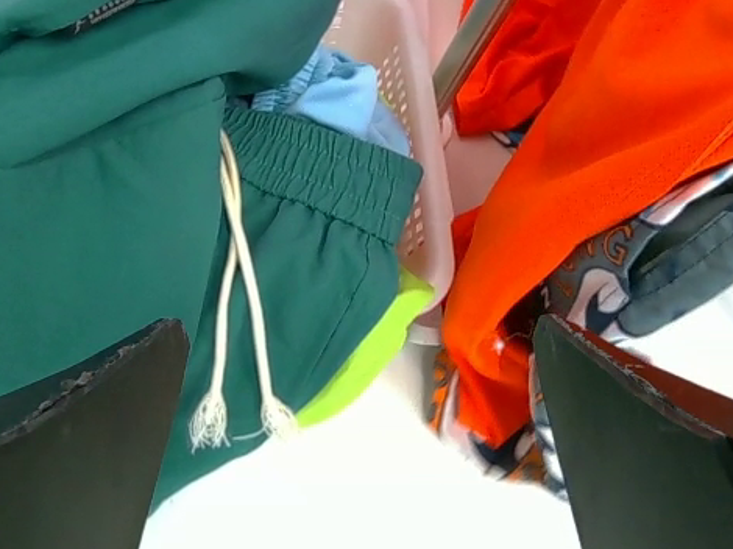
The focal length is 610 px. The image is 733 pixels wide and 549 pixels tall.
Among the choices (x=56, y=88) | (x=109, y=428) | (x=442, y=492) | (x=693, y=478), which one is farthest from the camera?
(x=442, y=492)

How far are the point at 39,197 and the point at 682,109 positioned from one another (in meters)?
0.264

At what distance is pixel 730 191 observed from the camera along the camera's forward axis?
0.257 m

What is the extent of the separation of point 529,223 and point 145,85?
188 mm

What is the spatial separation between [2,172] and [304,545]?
276mm

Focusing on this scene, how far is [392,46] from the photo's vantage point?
436mm

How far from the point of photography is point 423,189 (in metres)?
0.391

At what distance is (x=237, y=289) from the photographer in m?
0.290

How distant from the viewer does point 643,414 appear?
93 mm

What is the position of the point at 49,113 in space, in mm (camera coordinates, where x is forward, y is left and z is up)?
(243, 129, 66)

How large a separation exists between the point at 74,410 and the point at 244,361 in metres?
0.201

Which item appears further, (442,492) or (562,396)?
(442,492)

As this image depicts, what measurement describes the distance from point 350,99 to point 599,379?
265mm

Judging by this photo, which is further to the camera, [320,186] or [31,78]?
[320,186]

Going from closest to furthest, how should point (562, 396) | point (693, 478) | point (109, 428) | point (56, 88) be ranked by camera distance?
point (693, 478) → point (109, 428) → point (562, 396) → point (56, 88)

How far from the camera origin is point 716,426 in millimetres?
81

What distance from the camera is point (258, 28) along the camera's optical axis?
0.298 m

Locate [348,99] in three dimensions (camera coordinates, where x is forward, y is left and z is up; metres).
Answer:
(0.341, 0.011, 0.099)

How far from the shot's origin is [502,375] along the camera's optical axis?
353 mm

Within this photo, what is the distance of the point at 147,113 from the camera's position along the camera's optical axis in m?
0.270

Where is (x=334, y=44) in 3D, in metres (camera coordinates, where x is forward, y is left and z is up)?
(0.459, 0.025, 0.176)

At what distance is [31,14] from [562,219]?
0.247 metres

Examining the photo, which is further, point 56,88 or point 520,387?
point 520,387
